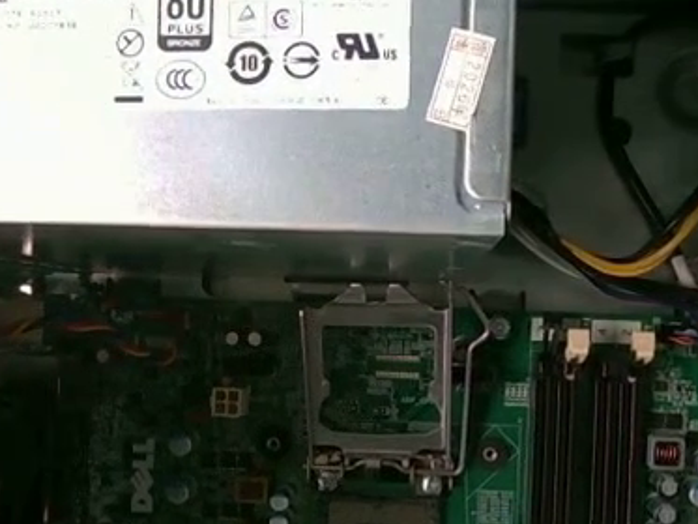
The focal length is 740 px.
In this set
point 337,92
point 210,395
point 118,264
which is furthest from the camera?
point 210,395

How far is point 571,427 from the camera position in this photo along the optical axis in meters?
0.24

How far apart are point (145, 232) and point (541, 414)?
15.9cm

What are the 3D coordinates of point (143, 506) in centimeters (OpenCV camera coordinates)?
(-7.2, 8.6, 25.8)

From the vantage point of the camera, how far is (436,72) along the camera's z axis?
0.380 ft

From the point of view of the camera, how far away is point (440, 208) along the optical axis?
11.5 centimetres

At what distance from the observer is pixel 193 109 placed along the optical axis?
0.392ft

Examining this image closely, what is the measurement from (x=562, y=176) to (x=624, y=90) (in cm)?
3.7

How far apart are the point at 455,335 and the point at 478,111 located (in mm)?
144

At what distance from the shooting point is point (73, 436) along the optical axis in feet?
0.86

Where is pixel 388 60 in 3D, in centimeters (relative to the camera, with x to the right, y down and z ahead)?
(0.6, -3.1, 11.7)

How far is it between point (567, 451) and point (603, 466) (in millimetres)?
13

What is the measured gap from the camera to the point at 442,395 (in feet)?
0.78

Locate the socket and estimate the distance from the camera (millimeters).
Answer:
(378,377), 253 millimeters

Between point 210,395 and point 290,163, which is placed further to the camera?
point 210,395

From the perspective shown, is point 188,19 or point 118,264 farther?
point 118,264

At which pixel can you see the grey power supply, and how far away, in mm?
(146, 30), 121 mm

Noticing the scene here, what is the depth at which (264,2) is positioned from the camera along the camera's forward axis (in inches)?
4.70

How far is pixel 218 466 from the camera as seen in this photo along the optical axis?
0.839 feet

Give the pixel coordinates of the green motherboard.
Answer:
[193,423]
